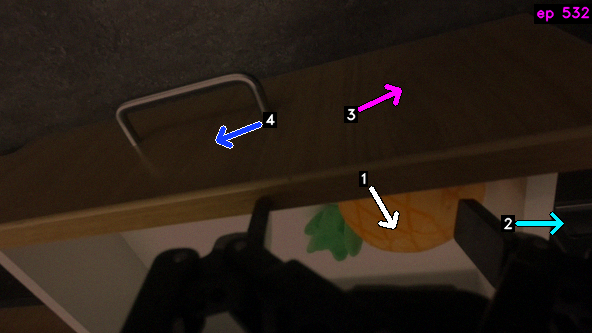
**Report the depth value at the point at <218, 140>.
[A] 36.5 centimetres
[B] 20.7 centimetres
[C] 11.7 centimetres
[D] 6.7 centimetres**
[B]

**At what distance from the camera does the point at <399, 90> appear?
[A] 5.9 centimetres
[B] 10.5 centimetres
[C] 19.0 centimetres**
[C]

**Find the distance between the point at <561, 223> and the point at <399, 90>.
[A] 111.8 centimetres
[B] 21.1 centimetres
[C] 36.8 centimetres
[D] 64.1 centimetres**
[B]

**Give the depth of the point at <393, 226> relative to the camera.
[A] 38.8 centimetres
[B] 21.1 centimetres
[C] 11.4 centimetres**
[B]

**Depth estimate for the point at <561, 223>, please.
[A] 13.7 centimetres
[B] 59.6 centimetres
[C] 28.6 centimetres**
[C]

